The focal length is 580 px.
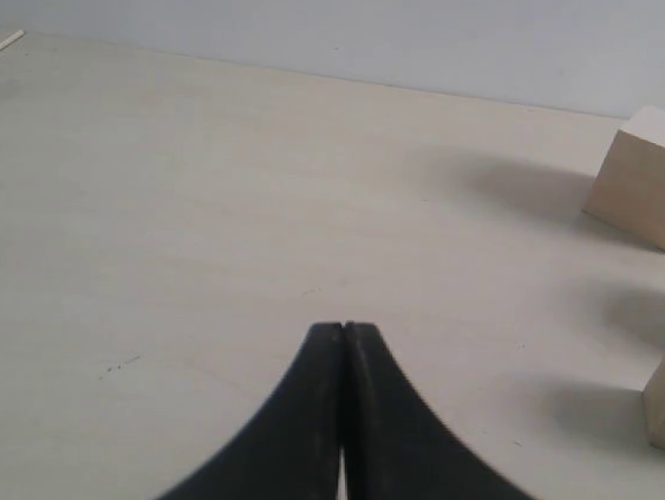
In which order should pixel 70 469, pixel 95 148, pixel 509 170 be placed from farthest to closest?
pixel 509 170, pixel 95 148, pixel 70 469

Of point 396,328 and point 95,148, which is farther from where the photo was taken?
point 95,148

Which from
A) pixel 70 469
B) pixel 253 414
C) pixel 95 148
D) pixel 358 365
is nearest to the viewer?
pixel 358 365

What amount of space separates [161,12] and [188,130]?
194mm

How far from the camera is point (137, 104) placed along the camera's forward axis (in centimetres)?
56.5

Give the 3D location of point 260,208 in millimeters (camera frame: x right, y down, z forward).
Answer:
(-56, -32, 454)

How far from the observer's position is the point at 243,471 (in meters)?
0.070

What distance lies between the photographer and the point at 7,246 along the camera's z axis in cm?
39.2

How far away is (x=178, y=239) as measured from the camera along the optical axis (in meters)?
0.415

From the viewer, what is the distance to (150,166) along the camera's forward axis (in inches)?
19.01

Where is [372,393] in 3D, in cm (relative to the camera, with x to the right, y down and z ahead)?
(0.6, 2.1, 8.9)

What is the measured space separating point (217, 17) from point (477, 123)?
0.311 meters

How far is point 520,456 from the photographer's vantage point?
0.310 metres

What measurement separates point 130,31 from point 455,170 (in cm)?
40.6

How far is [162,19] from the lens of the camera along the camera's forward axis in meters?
0.646

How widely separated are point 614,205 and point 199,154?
352 millimetres

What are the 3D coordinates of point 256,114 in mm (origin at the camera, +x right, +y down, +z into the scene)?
(-76, -136, 577)

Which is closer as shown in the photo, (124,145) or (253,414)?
(253,414)

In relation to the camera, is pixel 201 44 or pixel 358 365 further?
pixel 201 44

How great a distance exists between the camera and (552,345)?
14.69 inches

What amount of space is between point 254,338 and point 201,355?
32 mm

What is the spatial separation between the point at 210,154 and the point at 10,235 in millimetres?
171

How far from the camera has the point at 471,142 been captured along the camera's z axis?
1.908ft
